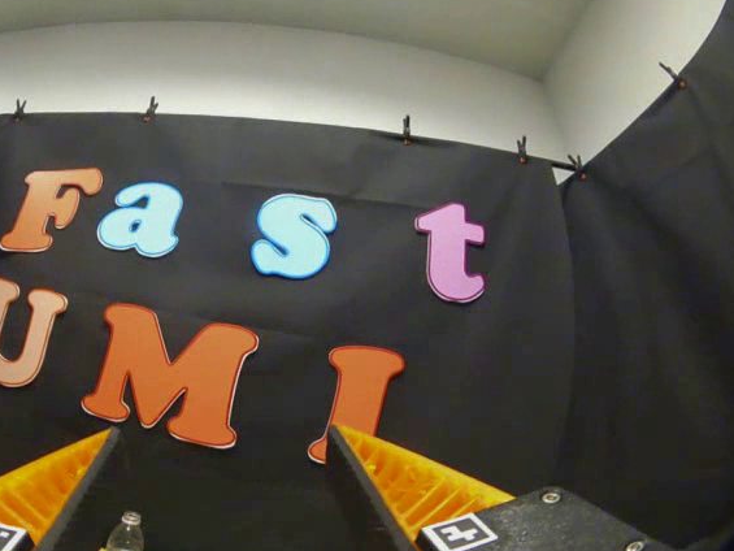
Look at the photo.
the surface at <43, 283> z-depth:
29.7 inches.
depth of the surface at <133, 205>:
34.0 inches.
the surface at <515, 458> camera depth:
31.8 inches.
